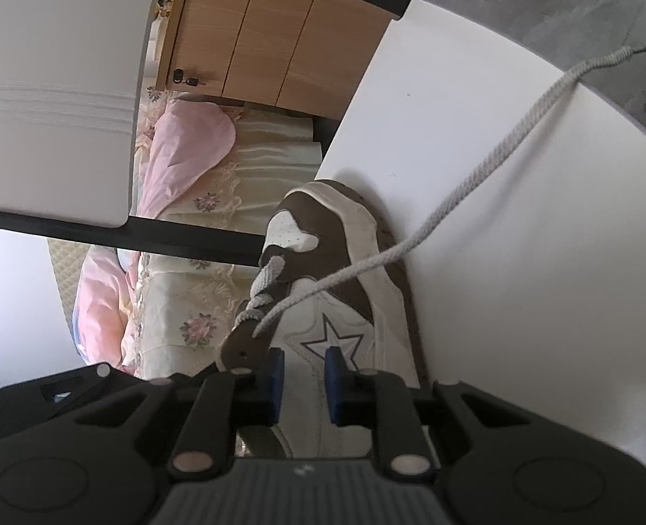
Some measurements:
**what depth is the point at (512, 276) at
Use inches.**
6.0 in

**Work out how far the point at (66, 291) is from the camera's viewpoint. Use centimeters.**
156.3 cm

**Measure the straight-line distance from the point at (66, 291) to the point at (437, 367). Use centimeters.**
195.2 cm

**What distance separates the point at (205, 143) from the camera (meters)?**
0.862 m

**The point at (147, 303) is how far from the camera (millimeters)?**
573 mm

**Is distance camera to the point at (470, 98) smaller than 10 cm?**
no

